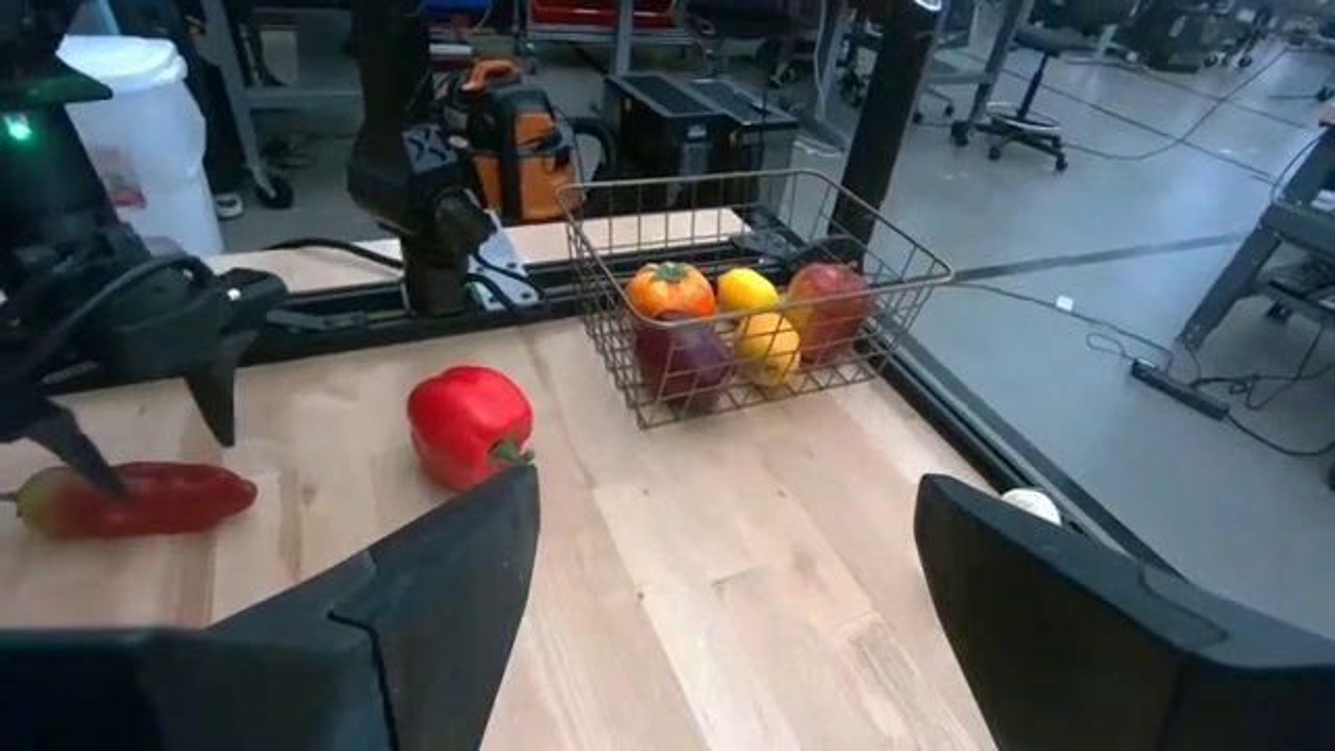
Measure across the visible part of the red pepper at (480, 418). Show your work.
Physical size ≈ 7.8 cm
Endpoints: (416, 447), (524, 399)
Size in pixels = sqrt((524 - 416)^2 + (447 - 399)^2) = 118 px
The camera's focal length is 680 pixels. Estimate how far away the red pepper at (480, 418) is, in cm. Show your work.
Distance from the camera = focal length * physical size / size in pixels = 680 * 7.8 / 118 = 44.9 cm
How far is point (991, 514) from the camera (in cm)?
8.8
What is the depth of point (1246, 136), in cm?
430.4
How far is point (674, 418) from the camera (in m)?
0.56
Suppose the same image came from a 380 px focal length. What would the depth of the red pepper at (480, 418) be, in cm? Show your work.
Distance from the camera = focal length * physical size / size in pixels = 380 * 7.8 / 118 = 25.1 cm
